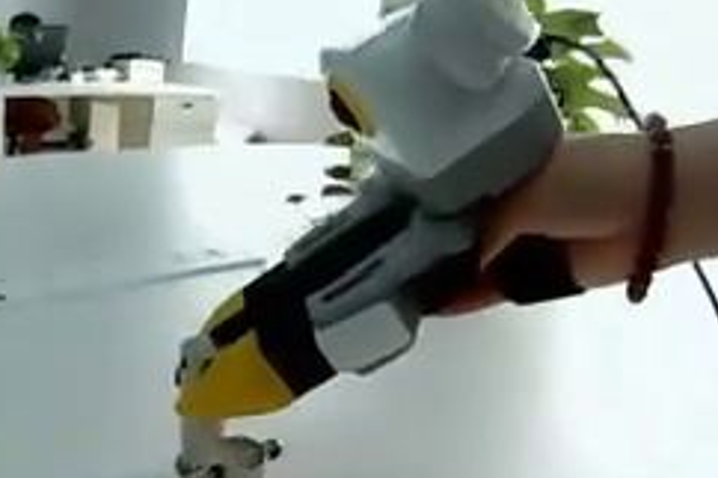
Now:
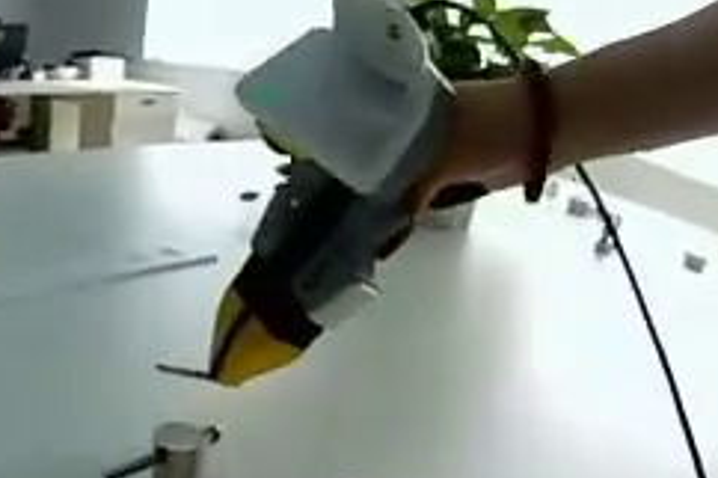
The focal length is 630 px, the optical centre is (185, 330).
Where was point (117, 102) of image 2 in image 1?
[156, 104]
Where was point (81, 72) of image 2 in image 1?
[120, 74]
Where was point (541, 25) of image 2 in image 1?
[592, 27]
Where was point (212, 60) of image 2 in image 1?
[252, 65]
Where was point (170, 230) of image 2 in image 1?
[214, 232]
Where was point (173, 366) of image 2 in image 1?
hidden
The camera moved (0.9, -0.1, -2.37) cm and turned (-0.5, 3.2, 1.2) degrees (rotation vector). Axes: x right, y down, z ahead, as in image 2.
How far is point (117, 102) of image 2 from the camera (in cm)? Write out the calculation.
Same point in image 1: (156, 104)
Lens distortion: too large to triangulate
Depth by eye ~ 323.1 cm
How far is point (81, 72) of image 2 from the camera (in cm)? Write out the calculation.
Same point in image 1: (120, 74)
Lens distortion: too large to triangulate
Depth by eye ~ 366.6 cm
